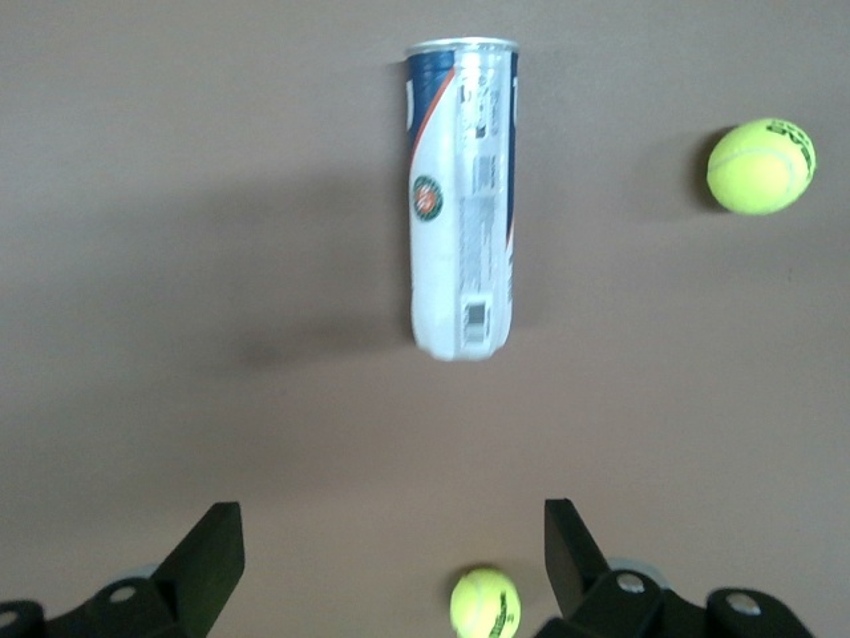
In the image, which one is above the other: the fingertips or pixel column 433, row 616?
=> the fingertips
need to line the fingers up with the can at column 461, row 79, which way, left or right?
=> right
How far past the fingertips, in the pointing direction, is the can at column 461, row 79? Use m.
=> 0.171 metres
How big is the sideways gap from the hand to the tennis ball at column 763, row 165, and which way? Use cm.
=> right by 24.1 centimetres
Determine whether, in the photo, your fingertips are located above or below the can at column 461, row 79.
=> below
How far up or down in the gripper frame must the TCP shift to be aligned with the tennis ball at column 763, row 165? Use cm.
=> up by 14.3 centimetres
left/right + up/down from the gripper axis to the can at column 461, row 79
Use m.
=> right by 0.033 metres, then up by 0.189 metres
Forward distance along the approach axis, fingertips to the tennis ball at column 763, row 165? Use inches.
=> 7.8 inches
